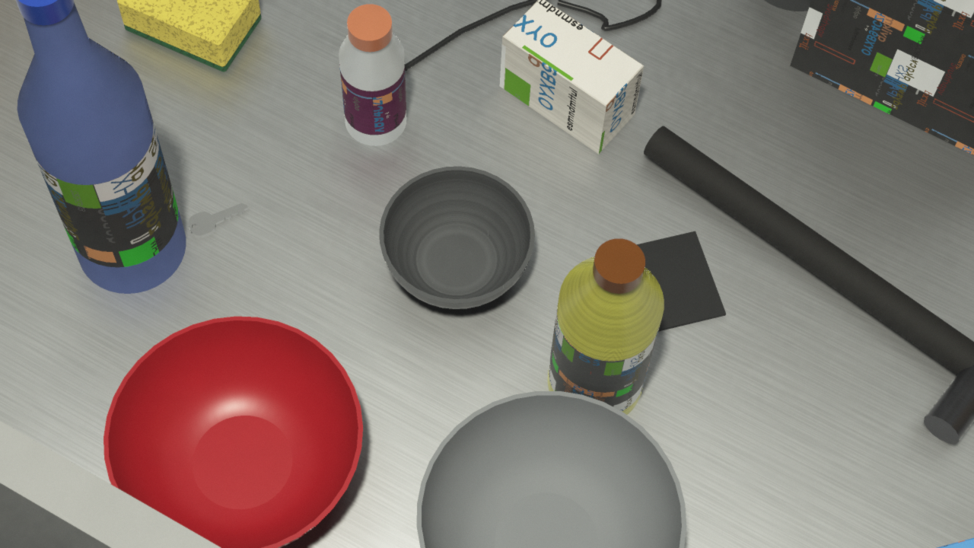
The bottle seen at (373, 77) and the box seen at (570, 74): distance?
14.0cm
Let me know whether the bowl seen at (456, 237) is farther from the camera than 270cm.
no
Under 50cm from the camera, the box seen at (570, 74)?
no
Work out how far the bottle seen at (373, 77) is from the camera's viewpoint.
113.2cm
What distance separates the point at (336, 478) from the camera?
106.2cm
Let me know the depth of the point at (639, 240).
117.9cm
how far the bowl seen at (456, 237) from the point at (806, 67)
29.8cm
